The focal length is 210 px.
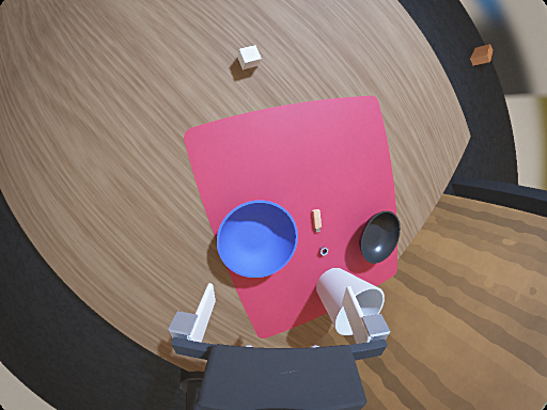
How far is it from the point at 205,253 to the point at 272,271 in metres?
0.095

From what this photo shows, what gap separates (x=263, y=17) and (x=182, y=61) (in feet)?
0.463

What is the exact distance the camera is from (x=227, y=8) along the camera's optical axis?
0.212 meters

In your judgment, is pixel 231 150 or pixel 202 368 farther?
pixel 202 368

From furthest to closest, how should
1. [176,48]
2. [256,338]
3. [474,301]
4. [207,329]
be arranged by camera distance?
[474,301] > [256,338] > [207,329] > [176,48]

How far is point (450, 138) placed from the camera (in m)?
0.375

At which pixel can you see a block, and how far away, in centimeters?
(249, 57), 22.0 centimeters

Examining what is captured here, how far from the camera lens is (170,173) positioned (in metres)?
0.245

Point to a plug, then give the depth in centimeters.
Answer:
[316,220], 30.1 centimeters

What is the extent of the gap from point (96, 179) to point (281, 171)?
26.1 centimetres

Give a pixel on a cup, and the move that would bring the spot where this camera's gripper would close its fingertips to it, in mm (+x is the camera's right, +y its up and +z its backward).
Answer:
(334,292), offset (83, -55, -126)

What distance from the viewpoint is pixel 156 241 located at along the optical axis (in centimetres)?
25.4

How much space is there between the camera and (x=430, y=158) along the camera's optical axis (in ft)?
1.180

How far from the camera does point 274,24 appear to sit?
9.28 inches

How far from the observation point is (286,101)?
266 mm

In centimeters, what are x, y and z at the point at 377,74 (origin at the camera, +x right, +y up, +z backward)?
(18.6, 23.4, -29.3)

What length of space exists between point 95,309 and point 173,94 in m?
0.368

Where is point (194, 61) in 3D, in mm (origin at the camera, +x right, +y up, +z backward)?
(-105, 192, -223)

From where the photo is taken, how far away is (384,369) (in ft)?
1.357

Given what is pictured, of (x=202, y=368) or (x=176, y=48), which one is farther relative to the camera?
(x=202, y=368)

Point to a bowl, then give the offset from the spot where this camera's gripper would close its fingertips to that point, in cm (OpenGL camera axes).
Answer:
[256,238], offset (-2.7, 2.3, -13.7)
